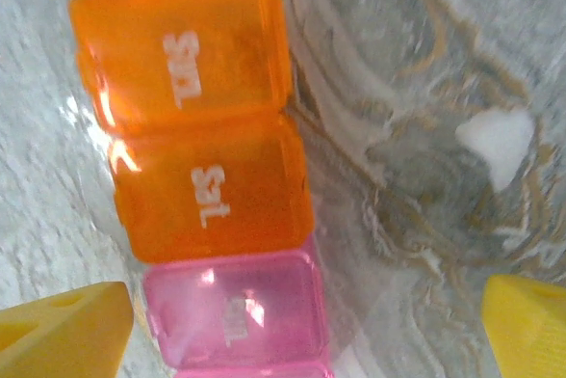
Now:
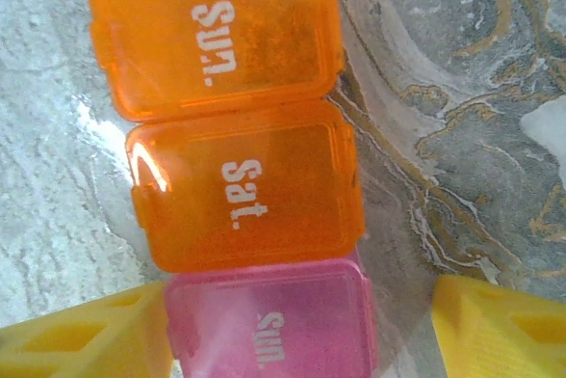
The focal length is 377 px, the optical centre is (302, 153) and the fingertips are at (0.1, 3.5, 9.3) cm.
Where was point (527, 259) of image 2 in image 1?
[464, 250]
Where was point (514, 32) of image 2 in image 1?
[449, 53]
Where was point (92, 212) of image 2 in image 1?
[80, 212]
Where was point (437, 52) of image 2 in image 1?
[383, 70]
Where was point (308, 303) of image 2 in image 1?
[267, 289]
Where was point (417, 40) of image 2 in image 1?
[365, 60]
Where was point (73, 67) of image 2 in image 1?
[61, 84]
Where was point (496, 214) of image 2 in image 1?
[437, 211]
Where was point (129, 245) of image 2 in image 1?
[113, 241]
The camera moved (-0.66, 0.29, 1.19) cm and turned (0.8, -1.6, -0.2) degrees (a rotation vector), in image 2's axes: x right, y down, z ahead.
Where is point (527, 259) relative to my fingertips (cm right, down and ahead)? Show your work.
In image 1: (464, 250)
Lens distortion: small
With the camera's turn undone = (464, 250) rotated by (-0.8, 1.6, 0.2) degrees = (477, 257)
Parallax in x = 477 − 527 = -50 px
Pixels from centre = 477 − 302 = 175 px
Depth = (focal length × move right − pixels from centre × move ahead) / parallax = (377 × (-0.66) − 175 × 1.19) / (-50) = (-248.82 − 208.25) / (-50) = -457.07 / (-50) = 9.1 cm
Right of the camera = (x − centre x) × depth / focal length = (527 − 302) × 9.1 / 377 = 5.4 cm
Down from the camera = (y − centre y) × depth / focal length = (259 − 153) × 9.1 / 377 = 2.6 cm
Offset = (right, down, depth) − fingertips = (5.4, 2.6, 9.1) − (0.1, 3.5, 9.3) = (5.3, -0.9, -0.2) cm
Between the fingers? no
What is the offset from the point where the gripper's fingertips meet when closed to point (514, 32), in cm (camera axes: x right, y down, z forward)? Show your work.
In image 1: (449, 53)
Lens distortion: small
With the camera's turn undone = (449, 53) rotated by (-0.8, 1.6, 0.2) degrees = (461, 58)
Parallax in x = 461 − 514 = -53 px
Pixels from centre = 461 − 302 = 159 px
Depth = (focal length × move right − pixels from centre × move ahead) / parallax = (377 × (-0.66) − 159 × 1.19) / (-53) = (-248.82 − 189.21) / (-53) = -438.03 / (-53) = 8.3 cm
Right of the camera = (x − centre x) × depth / focal length = (514 − 302) × 8.3 / 377 = 4.7 cm
Down from the camera = (y − centre y) × depth / focal length = (32 − 153) × 8.3 / 377 = -2.7 cm
Offset = (right, down, depth) − fingertips = (4.7, -2.7, 8.3) − (0.1, 3.5, 9.3) = (4.6, -6.2, -1.0) cm
Between the fingers? no
